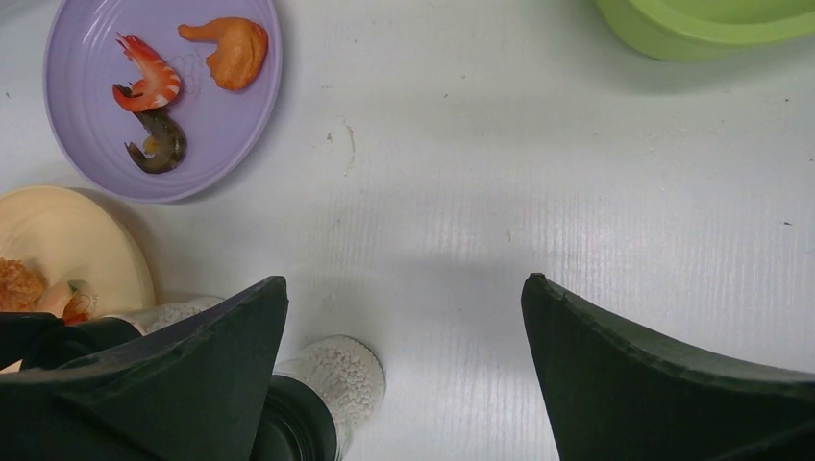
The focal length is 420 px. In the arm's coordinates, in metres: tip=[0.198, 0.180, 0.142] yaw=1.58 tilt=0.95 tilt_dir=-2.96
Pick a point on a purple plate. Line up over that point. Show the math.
Purple plate: at (222, 117)
Spot straight below the gripper: (451, 269)
Gap right in the picture: about -0.169 m
Gap up in the picture: about 0.112 m
Picture right, in the arm's axes = (cos(yaw), sin(yaw)) = (cos(1.58), sin(1.58)) = (-0.009, 1.000)
Picture up, in the arm's axes = (-sin(yaw), cos(yaw)) = (-1.000, -0.009)
Move = gap right * picture right + gap up * picture up = -0.169 * (-0.009, 1.000) + 0.112 * (-1.000, -0.009) = (-0.110, -0.170) m
Goal = tip + move = (0.198, 0.180) + (-0.110, -0.170) = (0.088, 0.010) m
Length of the move = sqrt((-0.110)^2 + (-0.170)^2) = 0.202 m
Lined up before the move (within 0.02 m)? 0.202 >= 0.02, so no
